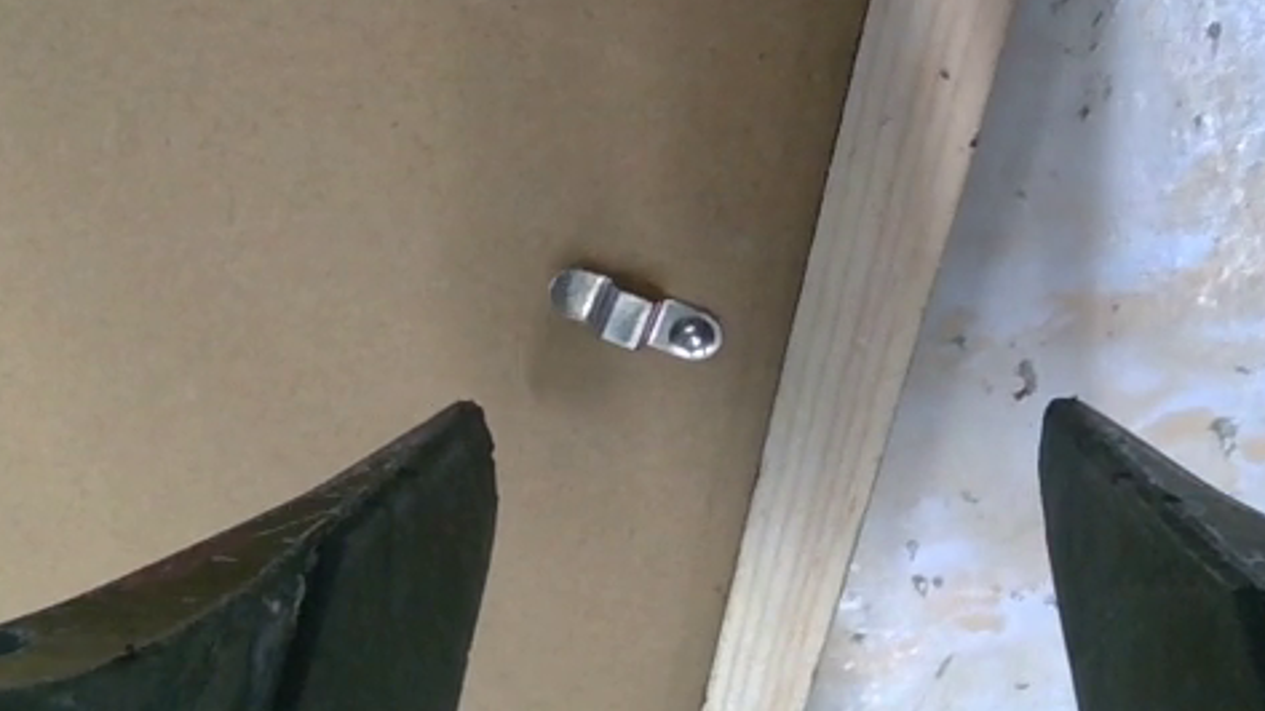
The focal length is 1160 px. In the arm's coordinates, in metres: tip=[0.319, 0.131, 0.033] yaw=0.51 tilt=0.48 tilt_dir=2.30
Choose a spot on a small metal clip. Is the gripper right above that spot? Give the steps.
Small metal clip: pixel (667, 324)
Spot straight below the gripper: (782, 362)
Error right in the image ~ -0.017 m
Error up in the image ~ 0.005 m
Image right, in the arm's axes = (cos(yaw), sin(yaw)) = (cos(0.51), sin(0.51)) = (0.873, 0.488)
Image up, in the arm's axes = (-sin(yaw), cos(yaw)) = (-0.488, 0.873)
Move = error right * image right + error up * image up = -0.017 * (0.873, 0.488) + 0.005 * (-0.488, 0.873) = (-0.017, -0.004) m
New position = tip + move = (0.319, 0.131) + (-0.017, -0.004) = (0.302, 0.127) m
Distance to move = sqrt((-0.017)**2 + (-0.004)**2) = 0.017 m
Lined up (within 0.02 m)? 0.017 < 0.02, so yes
